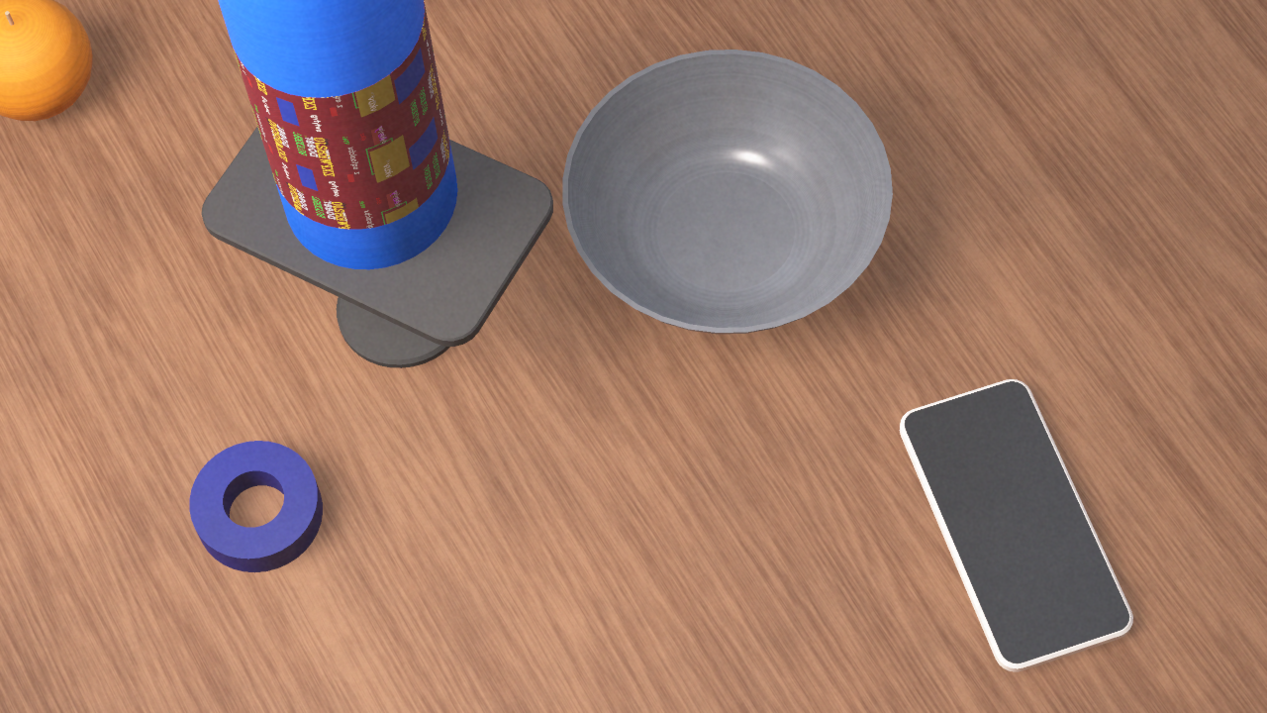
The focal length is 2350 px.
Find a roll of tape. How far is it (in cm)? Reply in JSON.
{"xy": [243, 475], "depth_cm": 123.0}
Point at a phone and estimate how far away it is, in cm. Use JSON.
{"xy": [1015, 526], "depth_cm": 121.2}
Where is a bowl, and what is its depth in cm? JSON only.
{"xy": [727, 191], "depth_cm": 131.3}
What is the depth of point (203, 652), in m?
1.203
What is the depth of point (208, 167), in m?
1.335
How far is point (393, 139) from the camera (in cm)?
107.9
